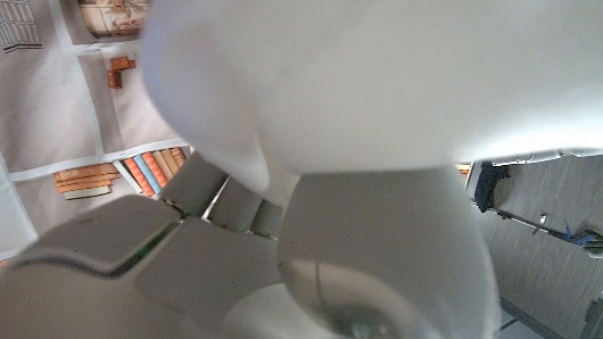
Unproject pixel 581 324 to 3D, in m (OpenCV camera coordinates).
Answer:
(2.303, 1.183, 2.139)

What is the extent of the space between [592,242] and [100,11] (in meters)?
3.196

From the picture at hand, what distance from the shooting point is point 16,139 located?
48.0 centimetres

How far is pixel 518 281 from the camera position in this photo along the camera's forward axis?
244.1 cm

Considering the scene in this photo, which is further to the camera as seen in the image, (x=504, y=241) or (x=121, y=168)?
(x=504, y=241)

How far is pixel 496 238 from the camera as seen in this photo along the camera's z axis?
2522mm

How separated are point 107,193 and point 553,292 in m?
3.274

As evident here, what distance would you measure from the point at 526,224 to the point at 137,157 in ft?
9.987

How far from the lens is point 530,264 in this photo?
235.2 cm

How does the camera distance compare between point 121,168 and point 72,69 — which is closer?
point 72,69

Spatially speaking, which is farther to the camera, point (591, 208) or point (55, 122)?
point (591, 208)

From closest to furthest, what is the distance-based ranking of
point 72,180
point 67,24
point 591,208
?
point 67,24 < point 72,180 < point 591,208

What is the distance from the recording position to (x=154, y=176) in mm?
598

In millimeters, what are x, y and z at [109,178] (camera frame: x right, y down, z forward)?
(-431, 18, 553)

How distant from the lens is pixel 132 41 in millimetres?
503

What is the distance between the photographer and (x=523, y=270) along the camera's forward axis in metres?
2.392

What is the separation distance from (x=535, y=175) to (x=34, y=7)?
3115 millimetres

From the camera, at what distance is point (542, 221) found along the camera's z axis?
225.0cm

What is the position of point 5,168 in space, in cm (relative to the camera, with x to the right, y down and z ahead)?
(-59.4, -0.1, 48.7)

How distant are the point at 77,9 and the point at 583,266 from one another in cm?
331.0

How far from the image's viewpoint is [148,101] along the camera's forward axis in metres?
0.546

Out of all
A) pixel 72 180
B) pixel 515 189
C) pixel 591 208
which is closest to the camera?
pixel 72 180

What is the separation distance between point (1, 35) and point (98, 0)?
169 millimetres
